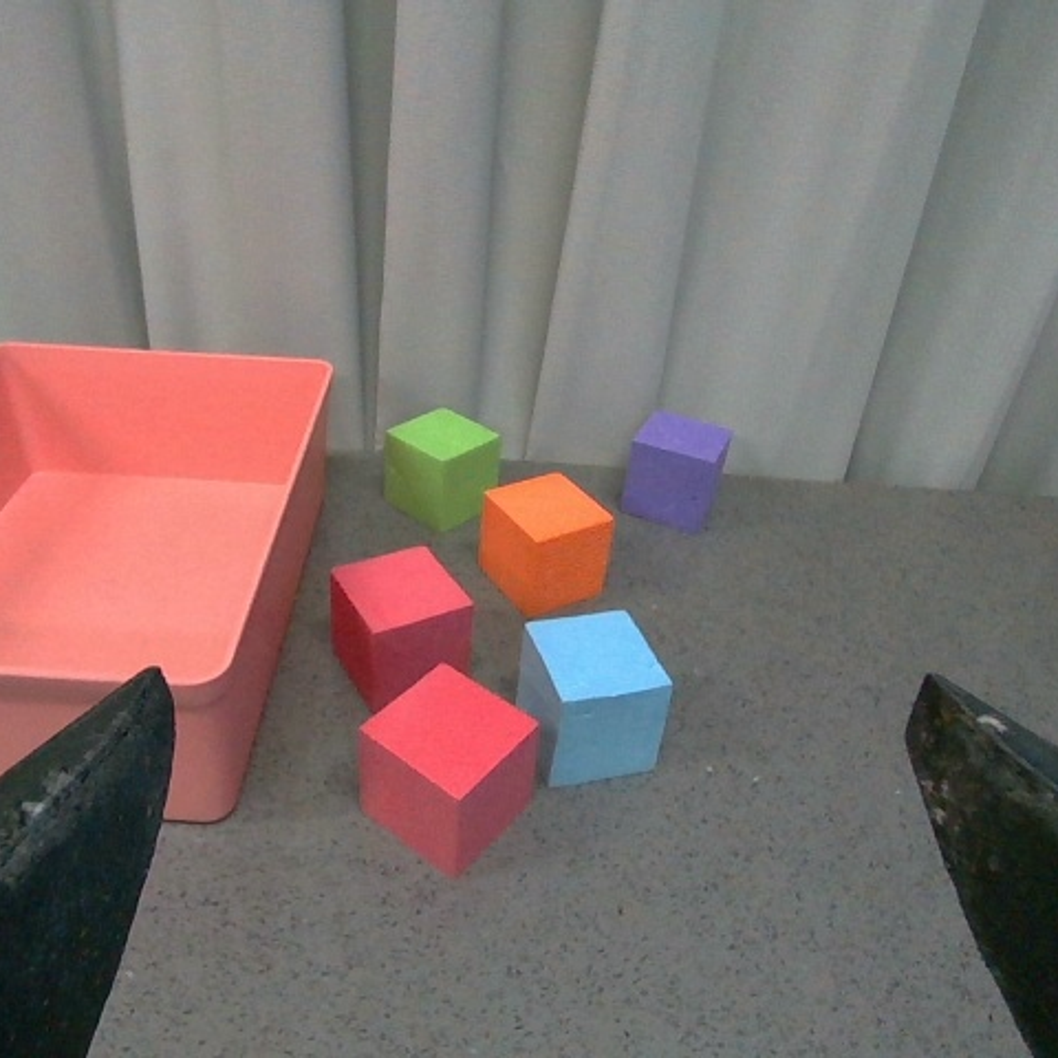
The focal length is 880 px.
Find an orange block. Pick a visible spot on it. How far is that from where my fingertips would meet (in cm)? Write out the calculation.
Where the fingertips would meet: pixel (541, 701), depth ≈ 10.2 cm
Orange block: pixel (545, 541), depth ≈ 52.9 cm
Forward = object depth - fingertip depth = 52.9 - 10.2 = 42.7 cm
Right of the fingertips ≈ 4.6 cm
Down from the fingertips ≈ -1.9 cm
Total distance = sqrt(forward^2 + right^2 + down^2) = sqrt(42.7^2 + 4.6^2 + (-1.9)^2) = 43.0 cm
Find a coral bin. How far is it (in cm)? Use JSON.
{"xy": [89, 516], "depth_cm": 62.2}
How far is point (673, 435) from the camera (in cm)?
64.3
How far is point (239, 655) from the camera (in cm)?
38.4
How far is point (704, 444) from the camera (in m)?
0.637
